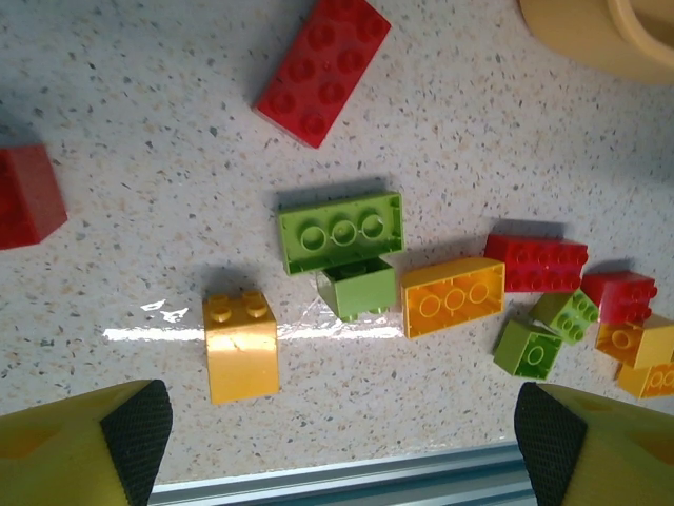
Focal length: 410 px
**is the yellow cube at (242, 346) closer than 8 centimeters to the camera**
no

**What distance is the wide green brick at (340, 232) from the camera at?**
20.9 centimeters

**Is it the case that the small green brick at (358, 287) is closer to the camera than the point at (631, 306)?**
yes

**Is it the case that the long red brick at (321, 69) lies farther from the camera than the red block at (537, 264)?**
no

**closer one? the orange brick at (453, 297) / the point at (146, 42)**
the point at (146, 42)

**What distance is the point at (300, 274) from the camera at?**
21.7 centimeters

